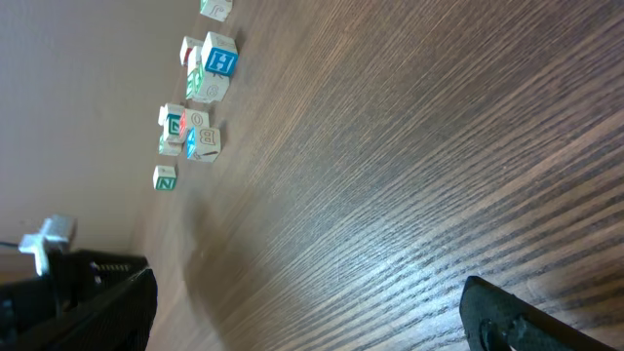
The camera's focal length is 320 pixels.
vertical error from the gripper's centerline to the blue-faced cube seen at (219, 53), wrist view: 5 cm up
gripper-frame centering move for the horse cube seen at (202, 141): 12 cm left and 4 cm down
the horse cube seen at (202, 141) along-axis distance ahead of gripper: 26 cm
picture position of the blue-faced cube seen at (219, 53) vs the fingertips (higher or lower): higher
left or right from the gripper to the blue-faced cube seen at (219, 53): left
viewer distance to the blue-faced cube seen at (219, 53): 33 cm
